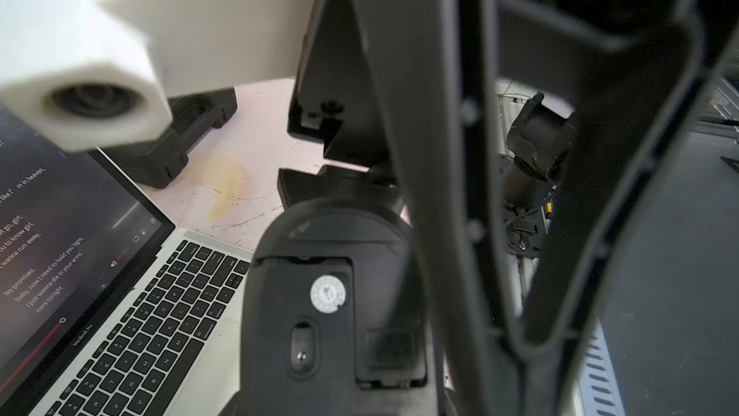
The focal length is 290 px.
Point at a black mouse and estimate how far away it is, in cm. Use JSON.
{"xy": [325, 348], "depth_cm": 7.9}
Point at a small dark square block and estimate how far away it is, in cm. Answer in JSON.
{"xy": [391, 348], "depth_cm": 8.1}
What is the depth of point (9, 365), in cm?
26.6
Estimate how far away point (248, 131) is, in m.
0.542
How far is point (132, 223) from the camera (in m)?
0.354
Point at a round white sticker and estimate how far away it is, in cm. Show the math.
Position in the image: (327, 294)
Endpoints: (313, 305), (342, 282)
Apparent size = √((342 - 313)² + (305 - 282)²) = 37 px
Actual size ≈ 1.0 cm
Distance from the camera = focal length × actual size / apparent size = 290 × 1.0 / 37 = 7.8 cm
